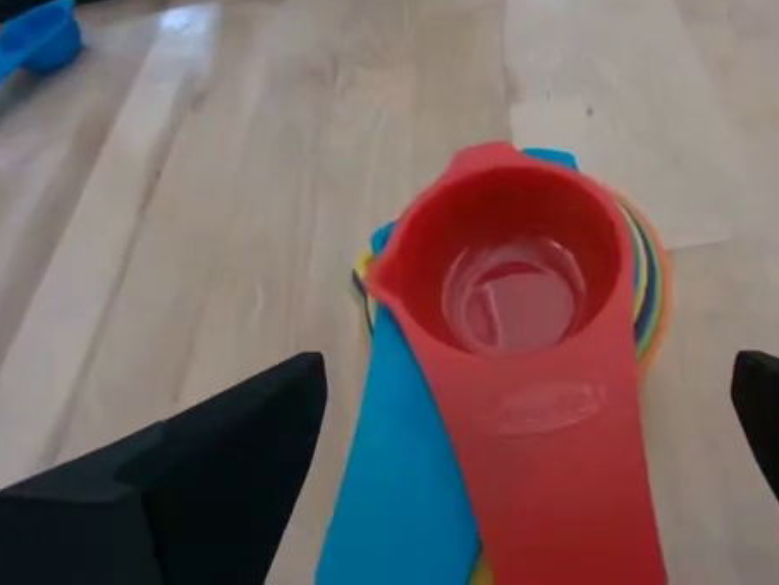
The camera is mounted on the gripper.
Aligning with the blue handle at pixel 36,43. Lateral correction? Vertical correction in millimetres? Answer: left 291 millimeters / up 72 millimeters
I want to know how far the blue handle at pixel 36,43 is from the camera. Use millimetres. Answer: 356 millimeters
